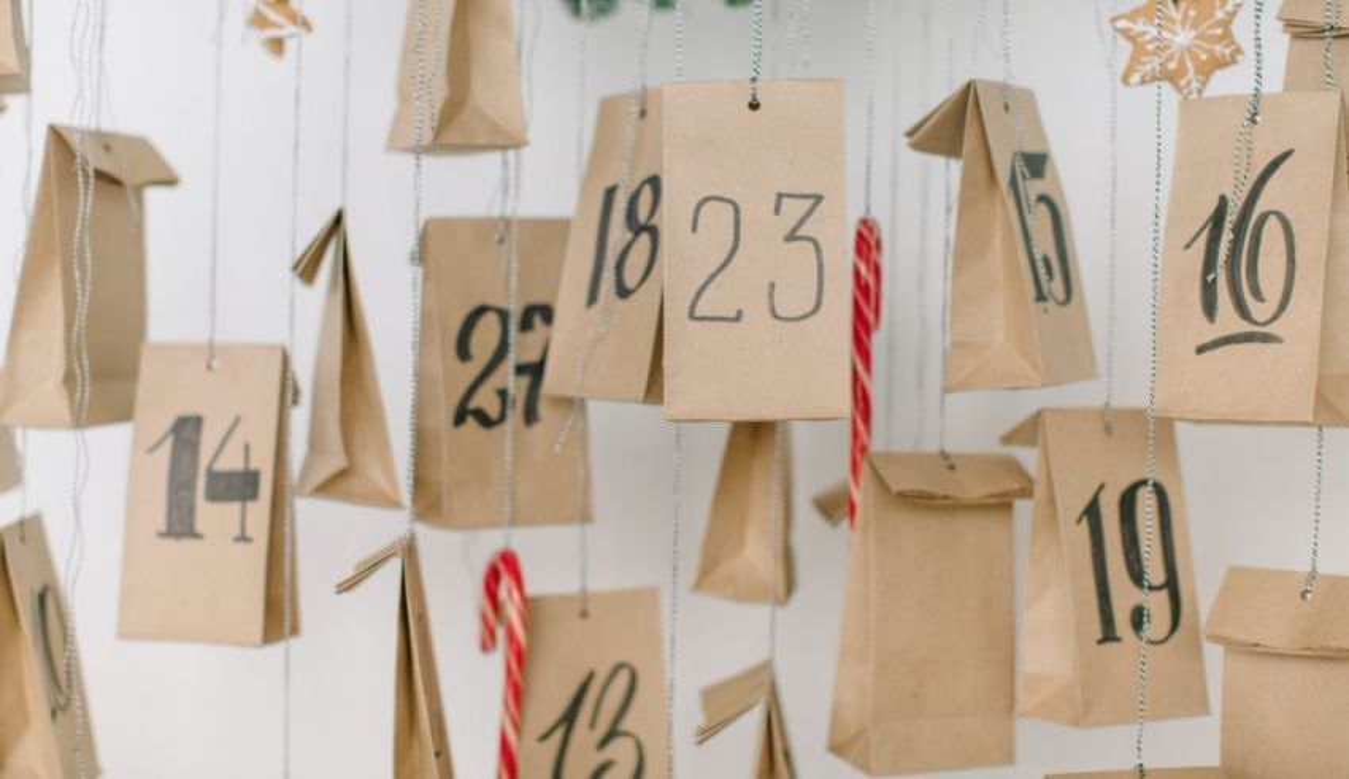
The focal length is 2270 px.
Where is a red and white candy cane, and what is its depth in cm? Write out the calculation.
Position in the image: (864, 349)
Opposite edges: (851, 524), (867, 216)
Apparent size = √((867 − 851)² + (524 − 216)²) = 308 px
Physical size ≈ 17.6 cm
Depth = focal length × physical size ÷ apparent size = 2270 × 17.6 ÷ 308 = 129.7 cm
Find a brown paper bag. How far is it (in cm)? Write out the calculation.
Position in the image: (754, 253)
Opposite edges: (757, 418), (760, 84)
Apparent size = √((760 − 757)² + (418 − 84)²) = 334 px
Physical size ≈ 14.8 cm
Depth = focal length × physical size ÷ apparent size = 2270 × 14.8 ÷ 334 = 100.6 cm
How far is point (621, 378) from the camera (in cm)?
116.2
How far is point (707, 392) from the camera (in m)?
1.002
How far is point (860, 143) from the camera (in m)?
1.497
